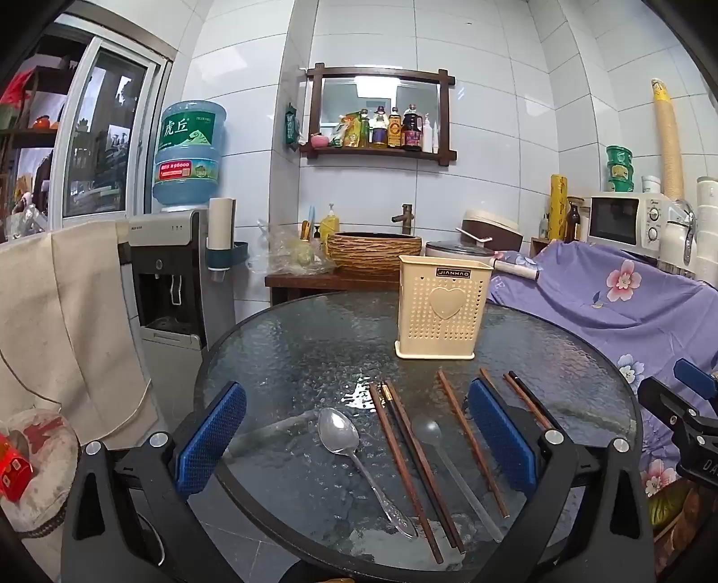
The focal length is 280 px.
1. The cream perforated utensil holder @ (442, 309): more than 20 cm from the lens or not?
Yes
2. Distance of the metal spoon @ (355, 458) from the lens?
Approx. 23.0 cm
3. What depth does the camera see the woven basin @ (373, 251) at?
Approx. 95.8 cm
